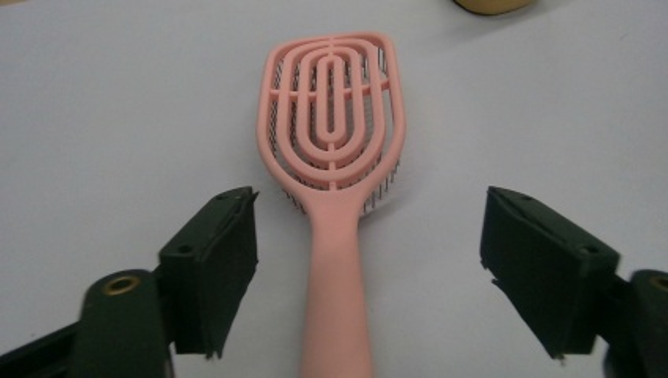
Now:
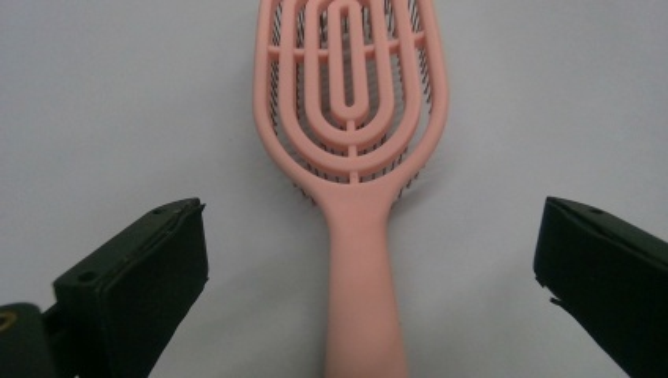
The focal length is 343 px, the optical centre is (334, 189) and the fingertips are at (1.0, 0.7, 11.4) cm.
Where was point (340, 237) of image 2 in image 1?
[320, 232]
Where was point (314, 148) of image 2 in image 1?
[303, 165]
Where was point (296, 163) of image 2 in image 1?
[289, 175]
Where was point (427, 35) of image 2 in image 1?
[391, 80]
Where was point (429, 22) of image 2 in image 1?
[392, 71]
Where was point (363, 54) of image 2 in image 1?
[342, 95]
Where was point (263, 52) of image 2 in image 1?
[266, 94]
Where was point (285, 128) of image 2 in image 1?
[282, 151]
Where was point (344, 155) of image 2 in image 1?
[326, 169]
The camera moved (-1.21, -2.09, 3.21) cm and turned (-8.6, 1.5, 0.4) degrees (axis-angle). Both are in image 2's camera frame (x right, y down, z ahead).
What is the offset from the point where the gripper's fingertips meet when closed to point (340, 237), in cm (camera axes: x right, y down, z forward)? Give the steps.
Same point in image 1: (320, 232)
Lens distortion: small
Corrected for the turn = (320, 232) rotated by (8.6, -1.5, -0.4) degrees = (311, 180)
Parallax in y = 180 − 237 = -57 px
Pixels from centre = 180 − 189 = -9 px
Depth = (focal length × move down − pixels from centre × move ahead) / parallax = (343 × (-2.09) − (-9) × 3.21) / (-57) = (-716.87 − (-28.89)) / (-57) = -687.98 / (-57) = 12.1 cm
Right of the camera = (x − centre x) × depth / focal length = (340 − 334) × 12.1 / 343 = 0.2 cm
Down from the camera = (y − centre y) × depth / focal length = (237 − 189) × 12.1 / 343 = 1.7 cm
Offset = (right, down, depth) − fingertips = (0.2, 1.7, 12.1) − (1.0, 0.7, 11.4) = (-0.8, 1.0, 0.7) cm
Is that point where the fingertips would close? maybe
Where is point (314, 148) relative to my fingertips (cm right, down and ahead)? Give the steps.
Same point in image 1: (303, 165)
Lens distortion: small
Corrected for the turn = (303, 165) rotated by (8.6, -1.5, -0.4) degrees = (293, 112)
Parallax in y = 112 − 148 = -36 px
Pixels from centre = 112 − 189 = -77 px
Depth = (focal length × move down − pixels from centre × move ahead) / parallax = (343 × (-2.09) − (-77) × 3.21) / (-36) = (-716.87 − (-247.17)) / (-36) = -469.7 / (-36) = 13.0 cm
Right of the camera = (x − centre x) × depth / focal length = (314 − 334) × 13.0 / 343 = -0.8 cm
Down from the camera = (y − centre y) × depth / focal length = (148 − 189) × 13.0 / 343 = -1.6 cm
Offset = (right, down, depth) − fingertips = (-0.8, -1.6, 13.0) − (1.0, 0.7, 11.4) = (-1.8, -2.3, 1.6) cm
Is that point where the fingertips would close? no
